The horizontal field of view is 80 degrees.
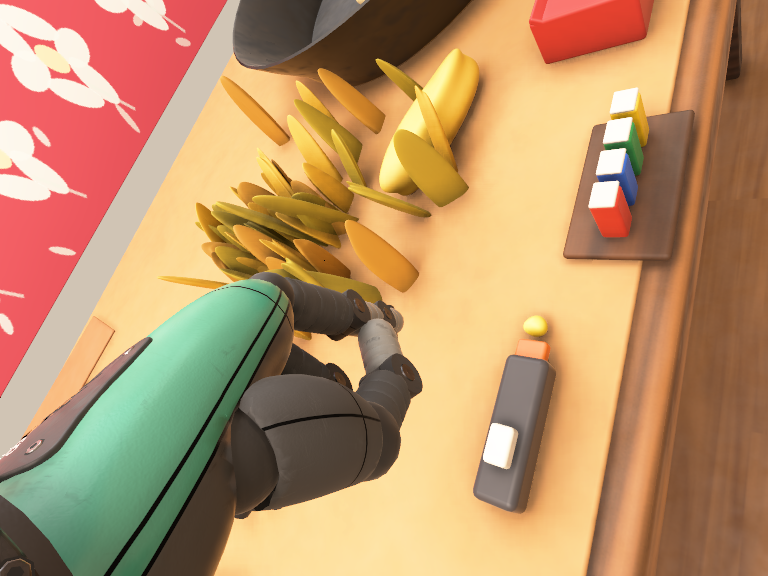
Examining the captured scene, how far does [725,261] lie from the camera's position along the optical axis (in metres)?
0.977

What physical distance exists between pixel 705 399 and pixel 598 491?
76.8 centimetres

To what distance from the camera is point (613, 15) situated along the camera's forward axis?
429 millimetres

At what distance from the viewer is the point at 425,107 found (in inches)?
17.82

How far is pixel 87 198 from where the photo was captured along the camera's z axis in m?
1.238

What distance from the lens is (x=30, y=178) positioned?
1142 millimetres

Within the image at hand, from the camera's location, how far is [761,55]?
1.124 m

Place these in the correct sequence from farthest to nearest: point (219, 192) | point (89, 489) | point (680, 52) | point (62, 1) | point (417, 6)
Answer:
point (62, 1)
point (219, 192)
point (417, 6)
point (680, 52)
point (89, 489)

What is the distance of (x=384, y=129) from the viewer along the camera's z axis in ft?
2.087

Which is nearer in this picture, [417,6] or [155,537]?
[155,537]

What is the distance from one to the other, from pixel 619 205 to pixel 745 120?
3.502 feet

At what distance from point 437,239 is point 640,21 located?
10.85 inches

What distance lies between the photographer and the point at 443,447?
15.09 inches

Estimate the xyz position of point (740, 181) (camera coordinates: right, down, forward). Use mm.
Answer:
(804, -240, 1028)

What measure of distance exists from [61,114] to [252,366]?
1.425m

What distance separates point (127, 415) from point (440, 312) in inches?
14.92

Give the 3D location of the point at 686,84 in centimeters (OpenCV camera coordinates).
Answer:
(26.9, -18.1, 40.5)

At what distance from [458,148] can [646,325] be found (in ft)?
0.954

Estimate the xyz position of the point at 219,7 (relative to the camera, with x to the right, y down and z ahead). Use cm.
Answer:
(-53.5, -91.3, 148.4)

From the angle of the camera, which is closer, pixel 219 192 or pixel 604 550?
pixel 604 550

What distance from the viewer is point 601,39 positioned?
0.455m

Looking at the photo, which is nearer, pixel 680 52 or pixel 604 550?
pixel 604 550

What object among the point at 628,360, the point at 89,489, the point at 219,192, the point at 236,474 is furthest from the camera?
the point at 219,192
